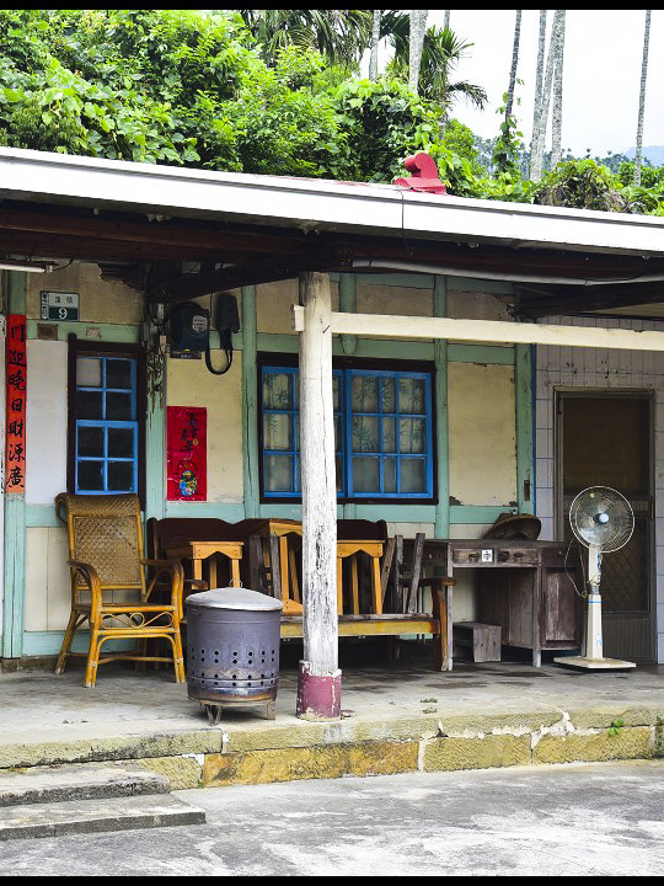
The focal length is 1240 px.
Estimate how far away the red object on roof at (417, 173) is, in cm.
626.2
